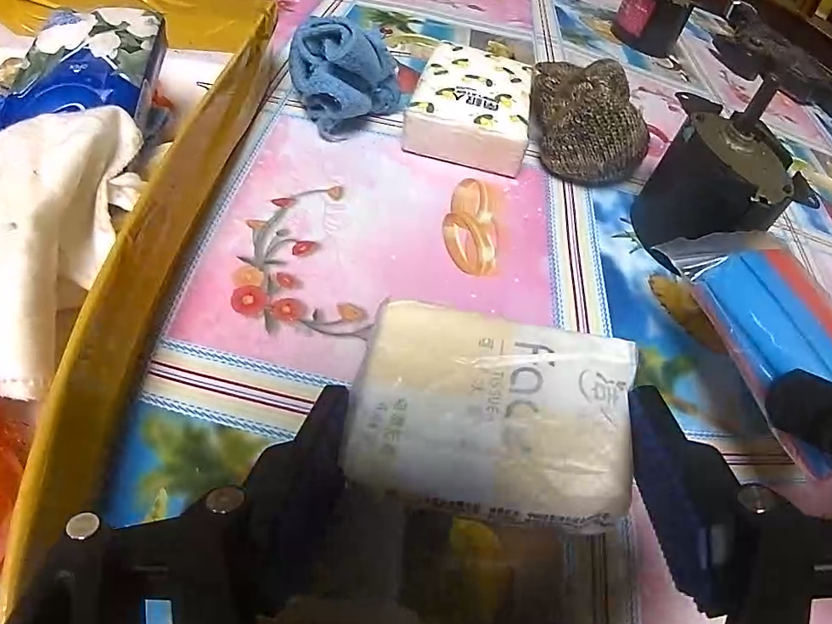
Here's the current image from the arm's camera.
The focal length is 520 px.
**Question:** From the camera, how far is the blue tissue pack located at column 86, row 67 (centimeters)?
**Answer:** 13.1

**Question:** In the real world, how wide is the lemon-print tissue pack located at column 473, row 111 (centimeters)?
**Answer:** 5.3

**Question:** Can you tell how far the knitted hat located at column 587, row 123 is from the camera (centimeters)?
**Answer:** 21.8

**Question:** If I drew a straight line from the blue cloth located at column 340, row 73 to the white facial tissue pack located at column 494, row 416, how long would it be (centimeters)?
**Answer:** 16.1

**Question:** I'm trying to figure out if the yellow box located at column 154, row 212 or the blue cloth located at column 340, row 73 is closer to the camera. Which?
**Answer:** yellow box

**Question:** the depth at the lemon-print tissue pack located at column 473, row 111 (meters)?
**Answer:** 0.218

